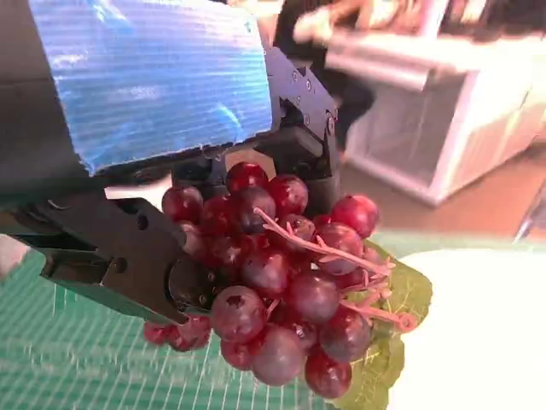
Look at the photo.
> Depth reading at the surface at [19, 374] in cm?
23.2 centimetres or so.
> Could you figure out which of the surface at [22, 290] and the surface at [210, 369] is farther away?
I'd go with the surface at [22, 290].
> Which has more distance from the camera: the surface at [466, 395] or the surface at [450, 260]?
That's the surface at [450, 260].
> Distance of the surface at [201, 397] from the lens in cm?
22.0 centimetres, roughly.
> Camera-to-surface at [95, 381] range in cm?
Approximately 22.8 centimetres.
